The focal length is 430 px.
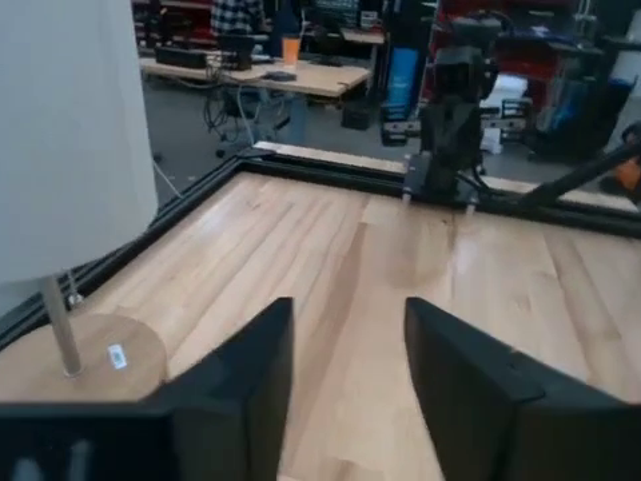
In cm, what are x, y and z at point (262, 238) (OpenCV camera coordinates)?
(-8.0, -0.3, 59.2)

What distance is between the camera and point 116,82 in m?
0.211

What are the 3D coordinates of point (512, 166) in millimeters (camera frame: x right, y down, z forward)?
(1503, -581, 3415)

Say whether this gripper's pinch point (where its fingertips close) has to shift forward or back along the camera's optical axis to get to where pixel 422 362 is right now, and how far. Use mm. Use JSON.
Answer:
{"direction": "back", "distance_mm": 18}

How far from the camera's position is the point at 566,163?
11.667ft

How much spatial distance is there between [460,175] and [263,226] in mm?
338

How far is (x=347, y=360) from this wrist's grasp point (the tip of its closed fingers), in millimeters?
315

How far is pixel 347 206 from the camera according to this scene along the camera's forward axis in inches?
27.62

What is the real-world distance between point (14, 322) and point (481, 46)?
0.589 m

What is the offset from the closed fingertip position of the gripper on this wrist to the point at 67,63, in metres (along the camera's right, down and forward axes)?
(-0.122, -0.100, 0.082)

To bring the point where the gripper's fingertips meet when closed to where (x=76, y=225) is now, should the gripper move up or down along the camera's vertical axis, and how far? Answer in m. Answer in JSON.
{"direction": "up", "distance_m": 0.028}

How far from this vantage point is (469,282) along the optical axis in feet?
1.770

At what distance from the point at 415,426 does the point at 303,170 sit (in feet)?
1.710

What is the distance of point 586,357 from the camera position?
438mm

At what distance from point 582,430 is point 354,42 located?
3.816m

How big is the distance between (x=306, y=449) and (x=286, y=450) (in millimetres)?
15

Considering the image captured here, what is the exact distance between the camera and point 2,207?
194 mm

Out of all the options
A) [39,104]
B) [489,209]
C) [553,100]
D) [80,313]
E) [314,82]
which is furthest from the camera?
[553,100]

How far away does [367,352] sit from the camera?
42.1 cm

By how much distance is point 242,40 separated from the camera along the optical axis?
6.727ft

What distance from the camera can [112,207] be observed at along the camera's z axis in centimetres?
23.1

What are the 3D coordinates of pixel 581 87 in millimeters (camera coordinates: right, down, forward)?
(2077, -1217, 3461)

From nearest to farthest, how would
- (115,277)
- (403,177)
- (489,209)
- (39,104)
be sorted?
(39,104) → (115,277) → (489,209) → (403,177)

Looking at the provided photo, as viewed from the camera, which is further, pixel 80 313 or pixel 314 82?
pixel 314 82

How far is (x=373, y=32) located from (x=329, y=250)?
11.406 ft

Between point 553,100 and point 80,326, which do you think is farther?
point 553,100

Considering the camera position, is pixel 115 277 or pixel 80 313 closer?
pixel 80 313
